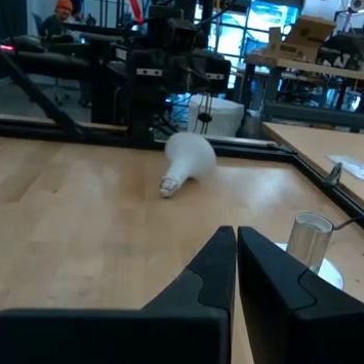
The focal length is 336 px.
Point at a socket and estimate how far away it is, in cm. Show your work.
Position in the image: (312, 241)
Edges: (290, 234), (326, 247)
Apparent size = sqrt((326 - 290)^2 + (247 - 234)^2) = 38 px
Actual size ≈ 3.7 cm
Distance = focal length * actual size / apparent size = 336 * 3.7 / 38 = 32.7 cm
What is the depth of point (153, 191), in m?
0.549
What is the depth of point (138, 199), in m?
0.512
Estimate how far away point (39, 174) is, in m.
0.546
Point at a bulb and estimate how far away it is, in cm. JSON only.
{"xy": [183, 158], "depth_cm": 59.1}
